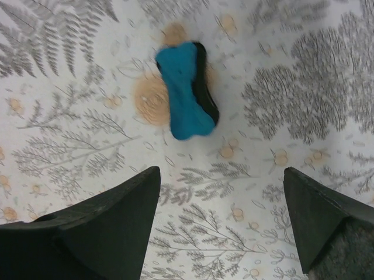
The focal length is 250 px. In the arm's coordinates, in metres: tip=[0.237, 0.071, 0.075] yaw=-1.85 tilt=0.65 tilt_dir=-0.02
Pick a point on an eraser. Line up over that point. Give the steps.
Eraser: pixel (187, 88)
Spot straight below the gripper: (239, 141)
Error right in the picture ≈ -0.036 m
Error up in the picture ≈ 0.046 m
Picture right, in the arm's axes = (cos(yaw), sin(yaw)) = (cos(-1.85), sin(-1.85)) = (-0.276, -0.961)
Picture up, in the arm's axes = (-sin(yaw), cos(yaw)) = (0.961, -0.276)
Move = error right × picture right + error up × picture up = -0.036 × (-0.276, -0.961) + 0.046 × (0.961, -0.276) = (0.054, 0.022) m
Target = tip + move = (0.237, 0.071) + (0.054, 0.022) = (0.291, 0.093) m
Distance to move = √(0.054² + 0.022²) = 0.058 m
Lined up before the move (within 0.02 m)? 0.058 ≥ 0.02, so no
